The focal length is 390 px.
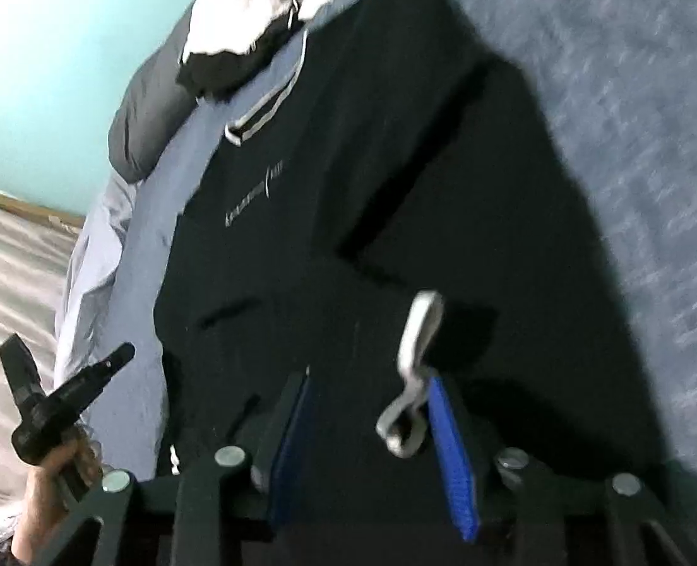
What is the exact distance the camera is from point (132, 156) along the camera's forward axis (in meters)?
1.096

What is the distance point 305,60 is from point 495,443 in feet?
1.283

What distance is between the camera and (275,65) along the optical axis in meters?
0.500

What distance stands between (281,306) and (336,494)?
0.394ft

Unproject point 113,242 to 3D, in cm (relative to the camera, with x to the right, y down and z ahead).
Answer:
(-85.1, -14.5, 121.6)

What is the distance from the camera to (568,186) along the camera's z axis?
12.8 centimetres

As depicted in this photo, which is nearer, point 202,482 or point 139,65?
point 202,482

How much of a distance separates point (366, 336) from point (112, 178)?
156.3cm

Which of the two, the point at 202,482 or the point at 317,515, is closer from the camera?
the point at 202,482

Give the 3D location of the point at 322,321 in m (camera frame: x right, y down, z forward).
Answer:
(-0.014, 0.020, 0.203)

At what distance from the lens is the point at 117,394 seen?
0.652 meters

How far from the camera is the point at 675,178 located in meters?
0.090

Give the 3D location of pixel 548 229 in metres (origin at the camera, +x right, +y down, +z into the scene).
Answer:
(0.074, -0.020, 0.130)

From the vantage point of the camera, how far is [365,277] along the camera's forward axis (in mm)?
192

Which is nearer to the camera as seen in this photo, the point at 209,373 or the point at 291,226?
the point at 291,226

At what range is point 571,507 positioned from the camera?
0.060 metres

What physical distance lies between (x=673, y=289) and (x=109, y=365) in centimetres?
44.5

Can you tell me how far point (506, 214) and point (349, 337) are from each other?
0.302 ft

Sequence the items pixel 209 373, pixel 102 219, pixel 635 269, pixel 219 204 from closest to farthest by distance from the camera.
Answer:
pixel 635 269 < pixel 209 373 < pixel 219 204 < pixel 102 219

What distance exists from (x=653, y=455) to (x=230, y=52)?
72.3 cm

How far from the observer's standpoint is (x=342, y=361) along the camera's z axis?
184 millimetres

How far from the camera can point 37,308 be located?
4.792 feet

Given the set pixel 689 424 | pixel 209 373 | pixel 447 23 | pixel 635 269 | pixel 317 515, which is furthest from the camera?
pixel 209 373
